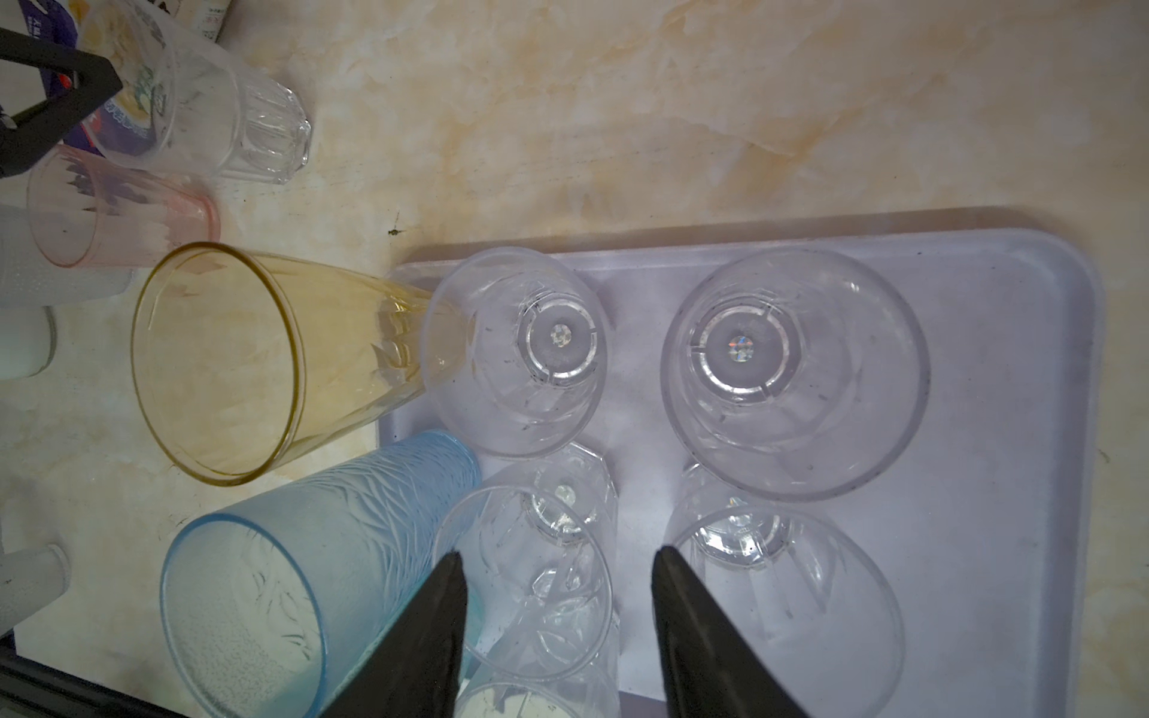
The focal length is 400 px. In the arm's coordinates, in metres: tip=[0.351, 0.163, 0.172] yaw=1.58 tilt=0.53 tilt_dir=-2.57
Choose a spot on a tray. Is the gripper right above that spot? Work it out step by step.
Tray: at (971, 519)
Where the gripper would land: (630, 421)
Gap right in the picture ≈ 0.168 m
Gap up in the picture ≈ -0.037 m
Picture right, in the arm's axes = (cos(yaw), sin(yaw)) = (cos(1.58), sin(1.58)) = (-0.009, 1.000)
Picture up, in the arm's axes = (-sin(yaw), cos(yaw)) = (-1.000, -0.009)
Move = gap right × picture right + gap up × picture up = 0.168 × (-0.009, 1.000) + (-0.037) × (-1.000, -0.009) = (0.035, 0.168) m
New position = tip + move = (0.351, 0.163) + (0.035, 0.168) = (0.386, 0.331) m
Length of the move = √(0.035² + 0.168²) = 0.172 m
Lined up (within 0.02 m)? 0.172 ≥ 0.02, so no
